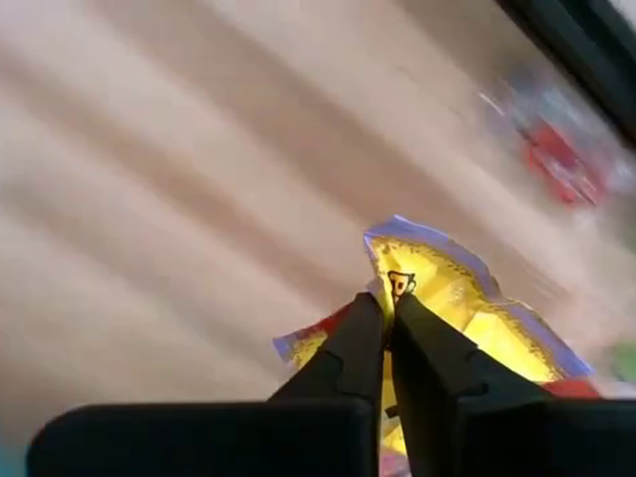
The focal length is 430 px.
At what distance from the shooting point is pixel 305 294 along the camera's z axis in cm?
20.0

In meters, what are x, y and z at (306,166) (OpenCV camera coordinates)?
(-0.004, -0.030, 0.180)

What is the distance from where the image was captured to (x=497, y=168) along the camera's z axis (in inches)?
7.05

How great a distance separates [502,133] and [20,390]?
0.255 metres

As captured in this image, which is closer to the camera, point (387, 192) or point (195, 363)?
point (387, 192)

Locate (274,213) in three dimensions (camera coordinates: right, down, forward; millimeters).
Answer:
(-18, -11, 187)

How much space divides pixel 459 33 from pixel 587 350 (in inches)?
6.56

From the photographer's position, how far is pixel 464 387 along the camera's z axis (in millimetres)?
60

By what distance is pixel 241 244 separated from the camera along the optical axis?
192mm

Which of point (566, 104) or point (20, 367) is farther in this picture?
point (20, 367)

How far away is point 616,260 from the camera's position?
0.192 meters

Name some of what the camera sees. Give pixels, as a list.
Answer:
- yellow candy packet (461,298)

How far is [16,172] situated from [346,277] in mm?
143

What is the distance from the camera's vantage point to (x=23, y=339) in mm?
209

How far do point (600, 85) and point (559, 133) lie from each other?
0.023 m

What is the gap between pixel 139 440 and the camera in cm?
3.6

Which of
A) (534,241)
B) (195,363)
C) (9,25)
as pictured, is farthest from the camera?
(195,363)

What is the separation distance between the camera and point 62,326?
0.677ft
